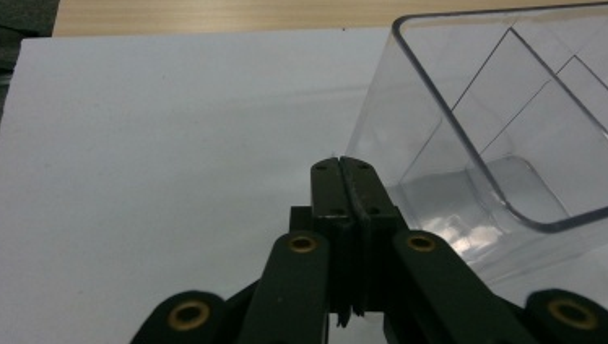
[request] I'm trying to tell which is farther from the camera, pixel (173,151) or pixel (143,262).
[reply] pixel (173,151)
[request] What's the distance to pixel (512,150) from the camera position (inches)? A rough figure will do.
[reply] 8
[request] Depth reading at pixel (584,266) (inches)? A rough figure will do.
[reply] 7
